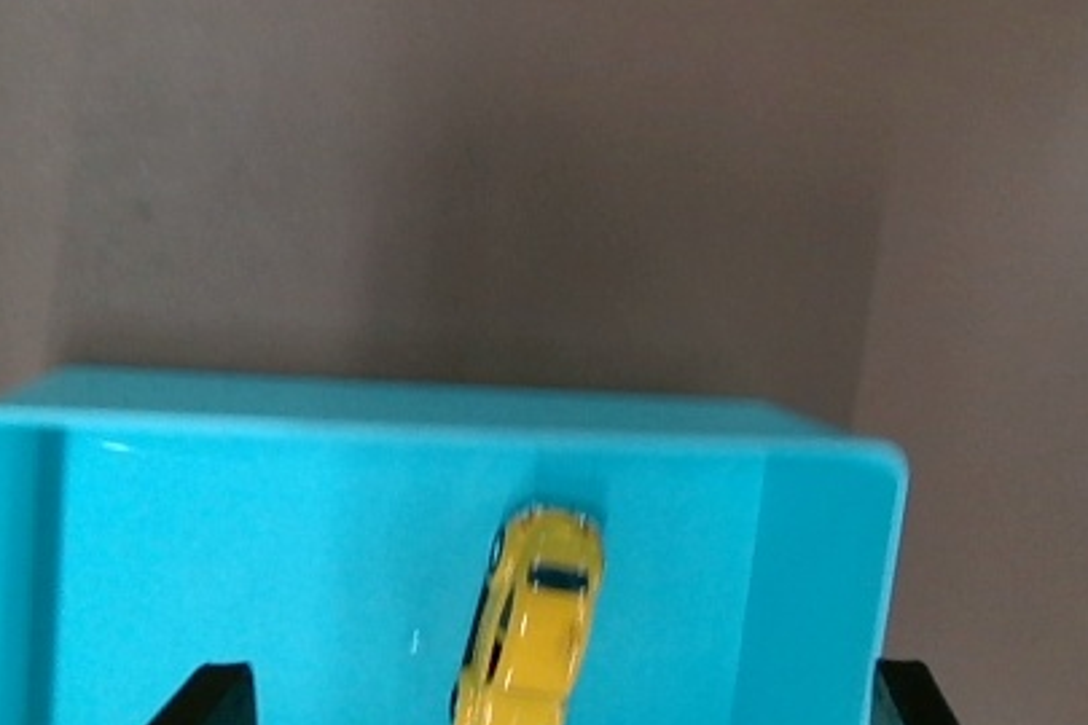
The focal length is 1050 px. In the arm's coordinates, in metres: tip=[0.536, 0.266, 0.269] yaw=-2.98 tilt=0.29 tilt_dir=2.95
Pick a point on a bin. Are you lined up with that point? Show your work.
Bin: at (409, 417)
Where the gripper would land: (427, 324)
Gap right in the picture ≈ -0.013 m
Gap up in the picture ≈ -0.012 m
Picture right, in the arm's axes = (cos(yaw), sin(yaw)) = (cos(-2.98), sin(-2.98)) = (-0.987, -0.161)
Picture up, in the arm's axes = (-sin(yaw), cos(yaw)) = (0.161, -0.987)
Move = gap right × picture right + gap up × picture up = -0.013 × (-0.987, -0.161) + (-0.012) × (0.161, -0.987) = (0.011, 0.014) m
New position = tip + move = (0.536, 0.266) + (0.011, 0.014) = (0.547, 0.280) m
Distance to move = √(0.011² + 0.014²) = 0.018 m
Lined up (within 0.02 m)? 0.018 < 0.02, so yes
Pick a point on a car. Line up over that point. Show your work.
Car: at (527, 626)
Where the gripper would land: (427, 324)
Gap right in the picture ≈ 0.028 m
Gap up in the picture ≈ -0.114 m
Picture right, in the arm's axes = (cos(yaw), sin(yaw)) = (cos(-2.98), sin(-2.98)) = (-0.987, -0.161)
Picture up, in the arm's axes = (-sin(yaw), cos(yaw)) = (0.161, -0.987)
Move = gap right × picture right + gap up × picture up = 0.028 × (-0.987, -0.161) + (-0.114) × (0.161, -0.987) = (-0.046, 0.108) m
New position = tip + move = (0.536, 0.266) + (-0.046, 0.108) = (0.490, 0.374) m
Distance to move = √((-0.046)² + 0.108²) = 0.117 m
Lined up already (within 0.02 m)? 0.117 ≥ 0.02, so no
